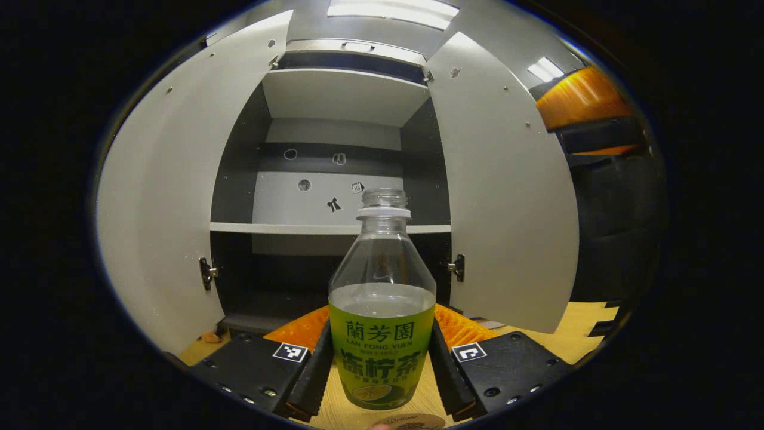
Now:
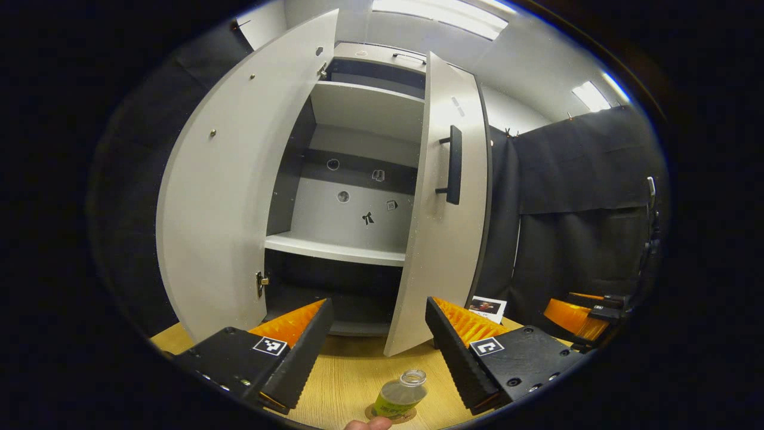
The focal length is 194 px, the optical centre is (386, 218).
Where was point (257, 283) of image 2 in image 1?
[202, 273]
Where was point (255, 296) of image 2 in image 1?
[201, 289]
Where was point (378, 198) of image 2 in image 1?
[342, 182]
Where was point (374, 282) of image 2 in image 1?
hidden
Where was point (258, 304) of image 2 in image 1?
[208, 300]
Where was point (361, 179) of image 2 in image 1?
[321, 165]
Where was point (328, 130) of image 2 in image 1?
[284, 123]
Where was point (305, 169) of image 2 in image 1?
[262, 163]
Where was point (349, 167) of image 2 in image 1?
[307, 154]
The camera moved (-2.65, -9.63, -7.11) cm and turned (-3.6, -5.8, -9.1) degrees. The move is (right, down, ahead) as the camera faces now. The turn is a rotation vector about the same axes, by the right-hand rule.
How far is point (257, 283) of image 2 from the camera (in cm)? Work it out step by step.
In image 1: (202, 273)
Lens distortion: too large to triangulate
Estimated depth ≈ 27.3 cm
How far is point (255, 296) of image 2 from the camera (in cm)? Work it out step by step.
In image 1: (201, 289)
Lens distortion: too large to triangulate
Estimated depth ≈ 26.0 cm
